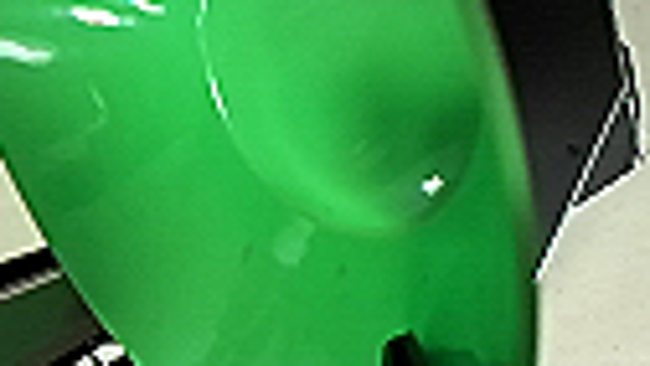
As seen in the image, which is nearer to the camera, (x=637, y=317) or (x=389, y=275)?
(x=389, y=275)

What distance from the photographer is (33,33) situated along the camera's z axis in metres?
0.19

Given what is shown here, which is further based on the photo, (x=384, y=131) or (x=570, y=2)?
(x=570, y=2)

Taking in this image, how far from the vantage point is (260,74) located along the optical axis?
0.18m

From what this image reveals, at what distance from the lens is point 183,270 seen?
7.81 inches

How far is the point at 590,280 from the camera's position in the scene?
698 millimetres

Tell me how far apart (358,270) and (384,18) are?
0.09m

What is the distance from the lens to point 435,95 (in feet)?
0.47

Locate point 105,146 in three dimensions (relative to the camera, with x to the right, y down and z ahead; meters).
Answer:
(-0.088, -0.015, 0.196)

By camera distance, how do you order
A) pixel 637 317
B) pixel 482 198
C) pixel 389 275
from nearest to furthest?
pixel 482 198, pixel 389 275, pixel 637 317

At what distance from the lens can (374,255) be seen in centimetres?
16.4

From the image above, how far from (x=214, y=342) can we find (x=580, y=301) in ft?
2.29

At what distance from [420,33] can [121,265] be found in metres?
0.15

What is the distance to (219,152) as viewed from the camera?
0.648 feet

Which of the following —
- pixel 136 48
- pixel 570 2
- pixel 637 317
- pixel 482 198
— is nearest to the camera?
pixel 482 198

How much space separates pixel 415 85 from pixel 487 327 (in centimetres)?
8.0

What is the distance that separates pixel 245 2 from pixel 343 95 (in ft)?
0.17

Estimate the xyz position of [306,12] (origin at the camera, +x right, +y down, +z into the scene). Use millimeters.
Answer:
(-6, -61, 164)

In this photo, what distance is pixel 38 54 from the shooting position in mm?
190

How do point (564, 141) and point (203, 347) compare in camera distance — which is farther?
point (564, 141)

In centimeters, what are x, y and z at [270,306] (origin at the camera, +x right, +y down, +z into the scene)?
(-2.0, 4.7, 18.3)

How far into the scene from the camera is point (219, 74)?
192 millimetres
